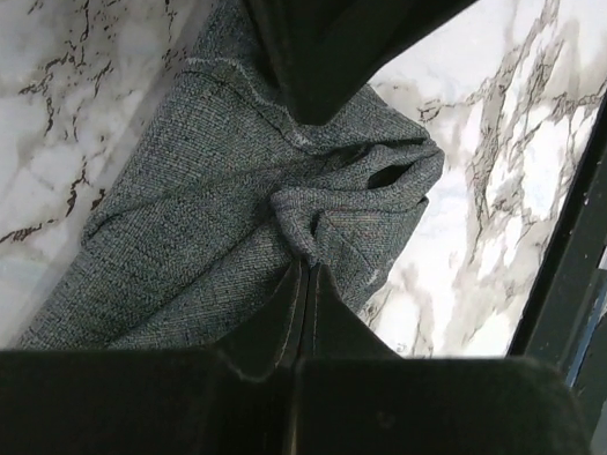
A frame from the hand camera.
between the spot at pixel [420, 213] and the spot at pixel [86, 232] which is further from camera
Tell me briefly.
The spot at pixel [420, 213] is farther.

Calculate the distance from the spot at pixel [420, 213] to the spot at pixel [347, 19]. Tell me briefly.
Straight line: 3.2 inches.

Ranking the spot at pixel [235, 76] and the spot at pixel [501, 251] by distance from the camera, which comes out farther? Tell me briefly.
It's the spot at pixel [501, 251].

So is the spot at pixel [386, 156] further from the camera than 3 inches, would you say?
yep

From the camera, how far is the spot at pixel [147, 284]? Tell me briefly.
It's roughly 5.2 inches from the lens.

Q: distance between the spot at pixel [147, 284] and the spot at pixel [386, 156]? Tell me briefly.
roughly 3.3 inches

